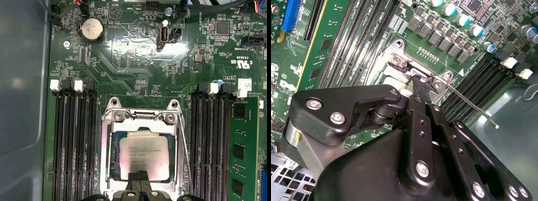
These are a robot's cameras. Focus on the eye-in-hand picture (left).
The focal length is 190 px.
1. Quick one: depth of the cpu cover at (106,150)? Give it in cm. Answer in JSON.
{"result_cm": 16.8}
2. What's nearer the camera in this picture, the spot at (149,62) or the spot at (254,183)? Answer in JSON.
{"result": "spot at (254,183)"}
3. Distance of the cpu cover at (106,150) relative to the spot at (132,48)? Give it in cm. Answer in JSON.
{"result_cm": 9.7}
